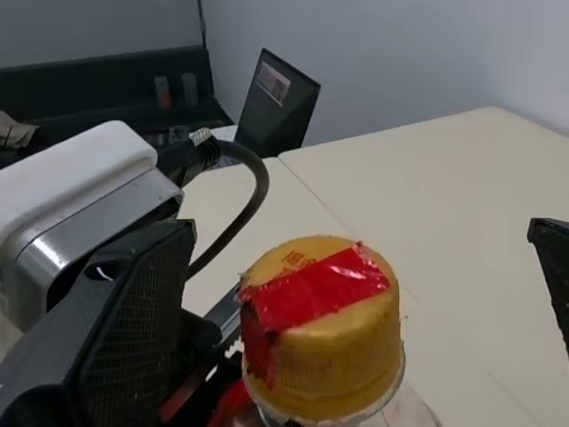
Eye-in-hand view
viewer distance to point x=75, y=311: 6.8 centimetres
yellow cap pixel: x=321, y=326
